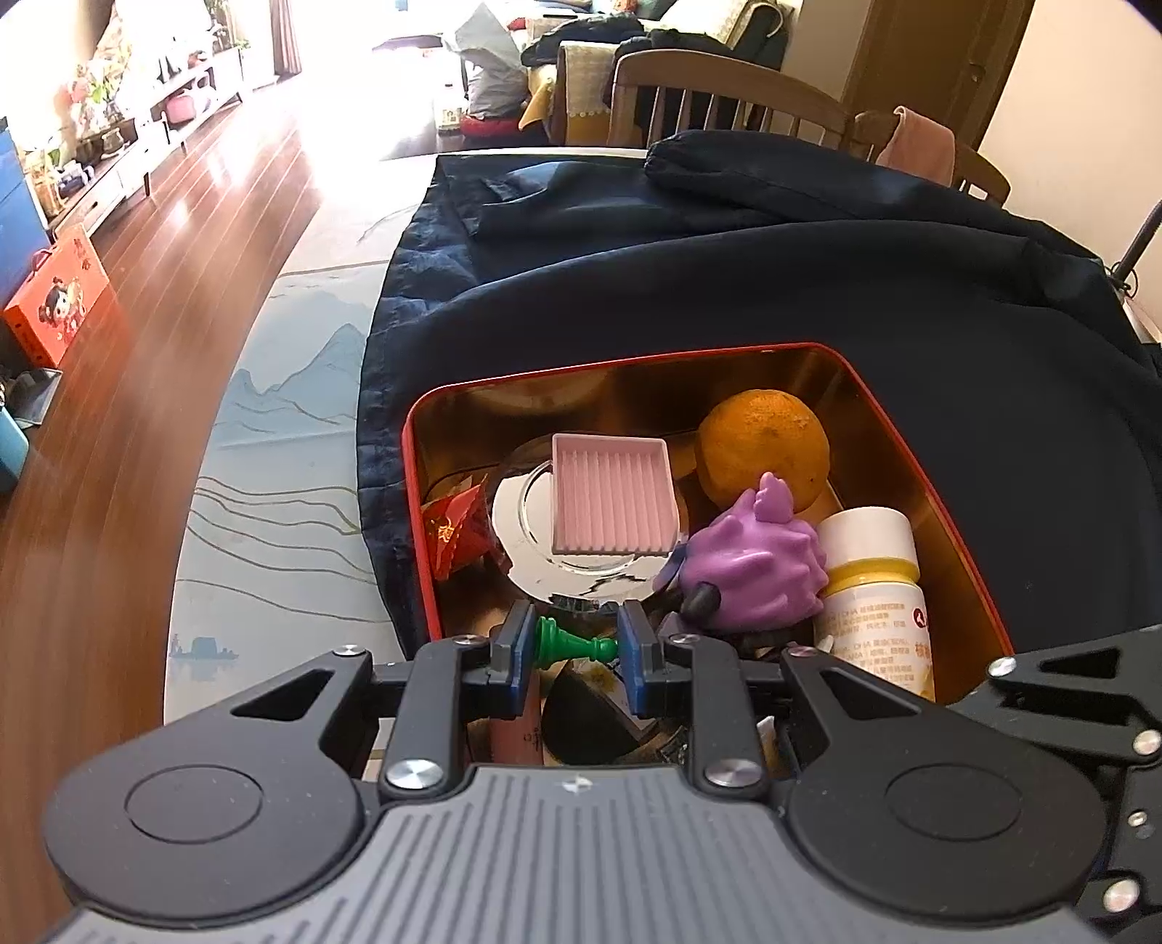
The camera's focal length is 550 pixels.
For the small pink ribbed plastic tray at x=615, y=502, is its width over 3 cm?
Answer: Yep.
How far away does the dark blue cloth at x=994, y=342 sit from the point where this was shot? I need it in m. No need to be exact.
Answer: 0.35 m.
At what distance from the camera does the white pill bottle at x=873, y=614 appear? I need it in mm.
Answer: 160 mm.
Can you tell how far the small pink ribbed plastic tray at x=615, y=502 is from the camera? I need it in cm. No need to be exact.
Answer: 18 cm.
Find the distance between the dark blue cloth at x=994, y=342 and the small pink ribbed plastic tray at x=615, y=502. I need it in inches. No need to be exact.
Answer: 16 in.
